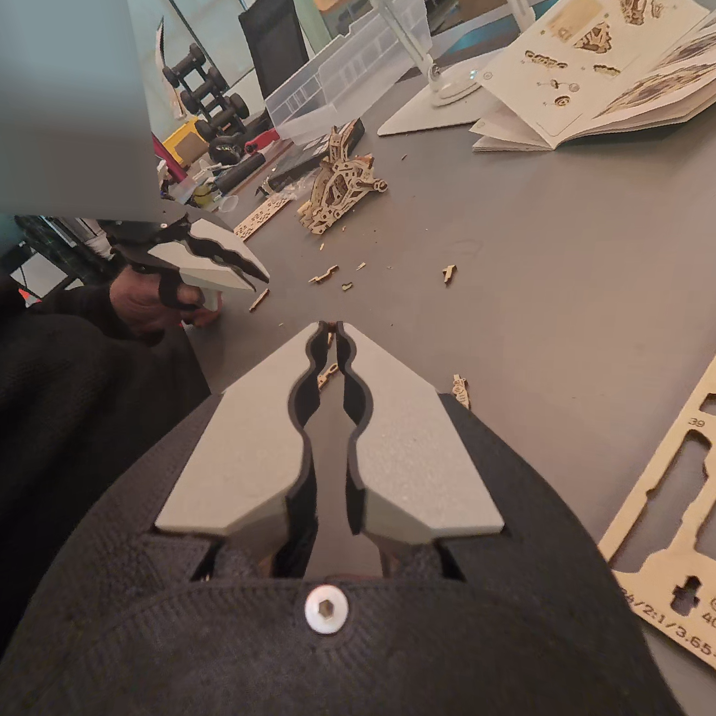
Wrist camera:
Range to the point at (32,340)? Approximately 22.0cm
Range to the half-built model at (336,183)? Approximately 41.0cm
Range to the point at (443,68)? Approximately 59.5cm
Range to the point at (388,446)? Approximately 8.0cm
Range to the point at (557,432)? Approximately 16.0cm
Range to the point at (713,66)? Approximately 23.0cm
